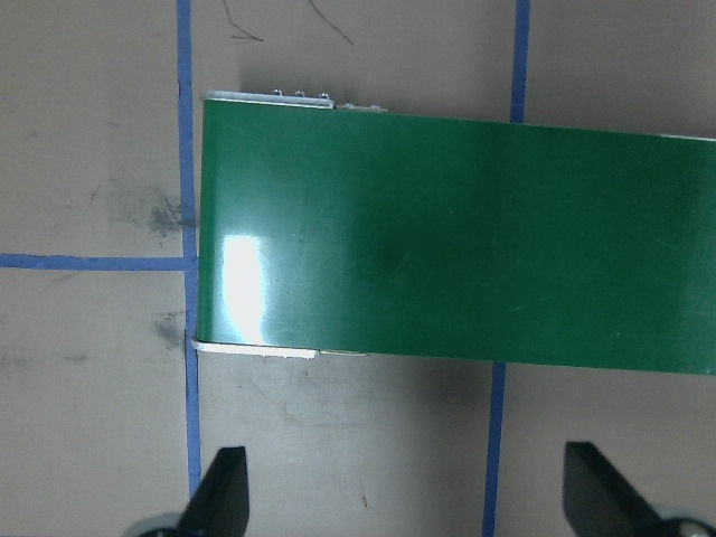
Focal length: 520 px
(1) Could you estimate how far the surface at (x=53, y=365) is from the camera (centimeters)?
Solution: Maybe 40.7 cm.
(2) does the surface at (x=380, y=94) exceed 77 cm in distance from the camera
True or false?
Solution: false
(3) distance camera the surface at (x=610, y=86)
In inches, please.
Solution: Roughly 14.9 in from the viewpoint.
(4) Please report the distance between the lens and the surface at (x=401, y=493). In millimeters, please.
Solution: Looks like 424 mm.
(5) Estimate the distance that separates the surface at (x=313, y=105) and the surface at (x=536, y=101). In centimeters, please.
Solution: Around 17.3 cm, point to point.
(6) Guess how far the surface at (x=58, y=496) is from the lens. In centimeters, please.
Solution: About 42.2 cm from the camera.
